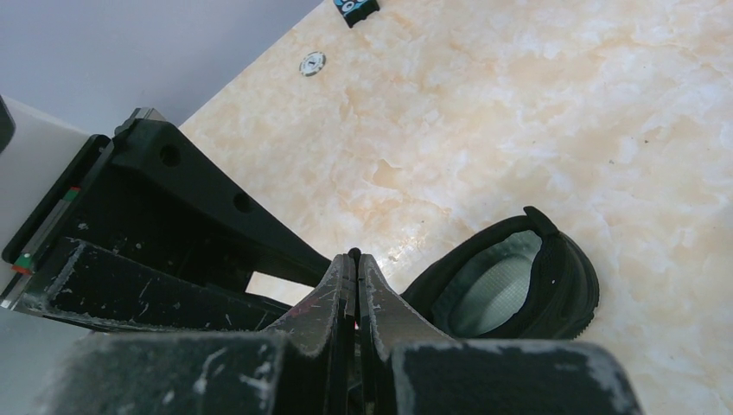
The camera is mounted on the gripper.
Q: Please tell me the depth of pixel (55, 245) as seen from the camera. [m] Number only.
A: 0.110
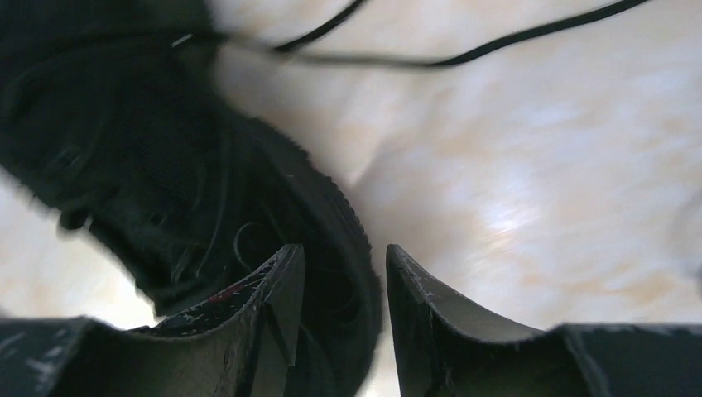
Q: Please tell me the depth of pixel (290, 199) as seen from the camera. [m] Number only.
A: 0.168
